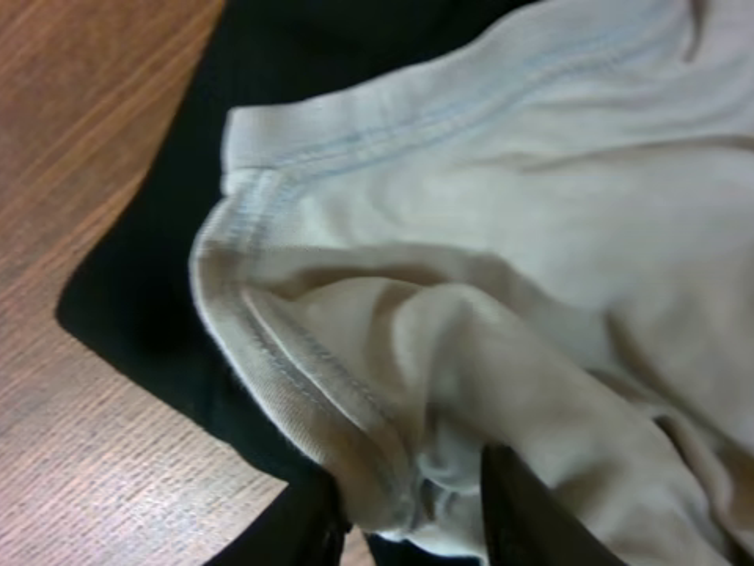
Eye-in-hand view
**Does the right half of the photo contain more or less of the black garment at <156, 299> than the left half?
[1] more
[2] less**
2

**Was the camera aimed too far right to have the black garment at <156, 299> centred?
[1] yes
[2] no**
1

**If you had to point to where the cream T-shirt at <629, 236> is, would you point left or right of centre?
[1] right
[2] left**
1

